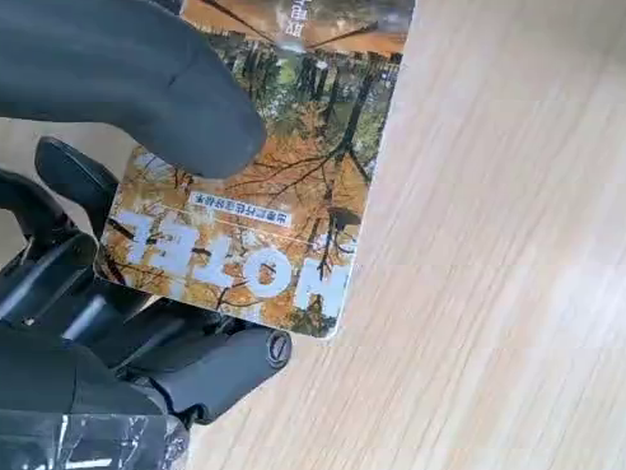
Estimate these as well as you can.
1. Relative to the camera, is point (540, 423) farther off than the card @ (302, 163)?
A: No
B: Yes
B
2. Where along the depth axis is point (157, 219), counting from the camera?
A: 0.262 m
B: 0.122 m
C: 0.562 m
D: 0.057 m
B
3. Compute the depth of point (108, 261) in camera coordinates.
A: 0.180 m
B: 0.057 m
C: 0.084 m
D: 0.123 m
D
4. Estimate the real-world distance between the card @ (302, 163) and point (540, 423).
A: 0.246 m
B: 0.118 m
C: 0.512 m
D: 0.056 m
A
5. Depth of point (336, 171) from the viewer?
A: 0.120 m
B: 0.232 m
A
